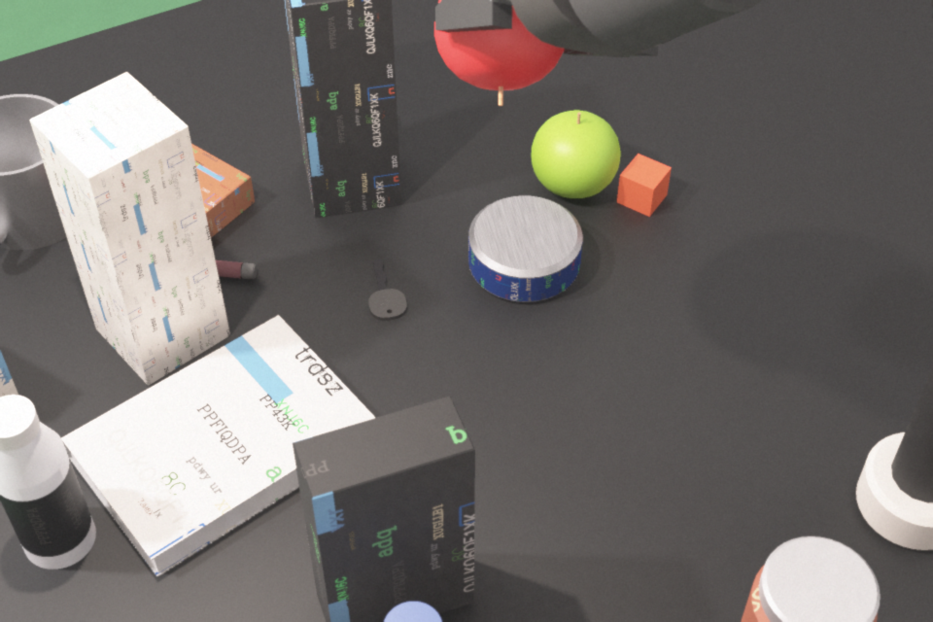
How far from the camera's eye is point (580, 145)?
40.64 inches

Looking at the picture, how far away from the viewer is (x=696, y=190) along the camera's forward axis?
42.77 inches

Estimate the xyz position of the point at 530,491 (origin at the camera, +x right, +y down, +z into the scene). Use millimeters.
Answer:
(42, 120, 898)

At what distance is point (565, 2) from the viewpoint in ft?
2.055

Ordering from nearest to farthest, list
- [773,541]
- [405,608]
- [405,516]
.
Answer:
[405,608] < [405,516] < [773,541]

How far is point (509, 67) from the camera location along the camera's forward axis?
2.350ft

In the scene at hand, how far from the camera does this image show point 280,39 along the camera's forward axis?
1.213 m

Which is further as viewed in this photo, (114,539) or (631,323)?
(631,323)

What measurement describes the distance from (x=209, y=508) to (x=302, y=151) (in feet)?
1.153

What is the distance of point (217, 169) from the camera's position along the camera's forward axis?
105.9 centimetres

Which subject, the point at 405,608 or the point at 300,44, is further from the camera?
the point at 300,44

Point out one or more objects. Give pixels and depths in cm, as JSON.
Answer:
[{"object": "box", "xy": [391, 512], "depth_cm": 73.4}, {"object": "book", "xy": [211, 442], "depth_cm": 89.6}]

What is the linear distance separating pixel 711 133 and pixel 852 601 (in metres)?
0.520

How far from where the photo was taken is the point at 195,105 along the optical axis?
1.153m

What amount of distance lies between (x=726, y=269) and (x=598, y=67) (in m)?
0.255

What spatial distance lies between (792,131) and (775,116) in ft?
0.075

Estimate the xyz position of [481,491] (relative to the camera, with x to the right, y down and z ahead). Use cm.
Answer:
(1.0, 12.0, 89.8)

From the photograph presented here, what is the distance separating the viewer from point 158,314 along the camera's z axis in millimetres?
918
